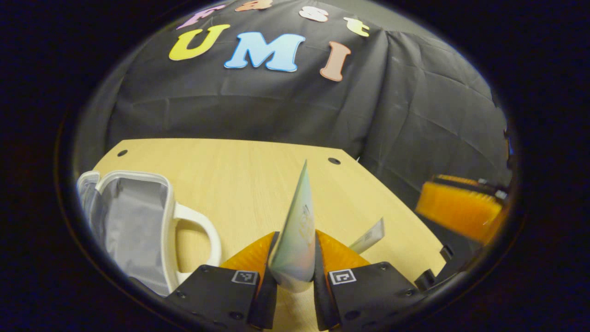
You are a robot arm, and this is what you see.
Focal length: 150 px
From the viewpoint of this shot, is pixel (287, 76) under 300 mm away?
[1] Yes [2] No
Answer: 2
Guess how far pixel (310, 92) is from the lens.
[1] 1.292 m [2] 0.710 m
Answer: 2
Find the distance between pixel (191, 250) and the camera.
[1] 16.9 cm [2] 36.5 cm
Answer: 1
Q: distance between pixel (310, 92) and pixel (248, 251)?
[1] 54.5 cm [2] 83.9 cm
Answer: 2
